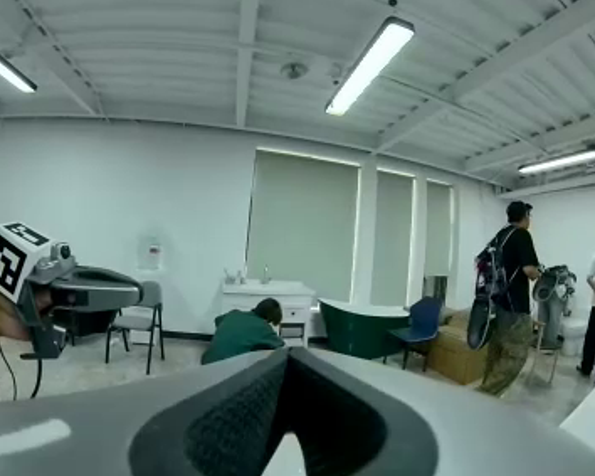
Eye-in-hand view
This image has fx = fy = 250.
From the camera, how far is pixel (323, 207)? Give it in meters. 3.61 meters.
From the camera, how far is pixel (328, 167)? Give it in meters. 3.63 meters.
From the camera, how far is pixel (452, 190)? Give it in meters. 4.23 meters.
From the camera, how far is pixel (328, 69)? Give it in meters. 1.76 meters.
